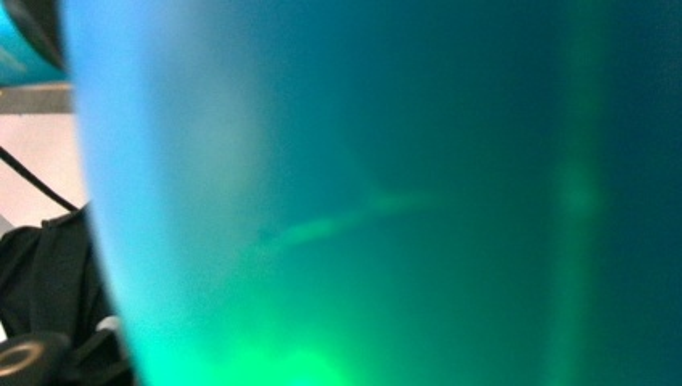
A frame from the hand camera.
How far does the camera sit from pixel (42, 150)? 125.7 centimeters
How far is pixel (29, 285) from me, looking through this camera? 32.2 centimeters
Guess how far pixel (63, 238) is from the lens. 34.9 centimeters
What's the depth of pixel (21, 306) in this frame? 31.3 centimeters
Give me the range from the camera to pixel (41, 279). 32.6 centimeters
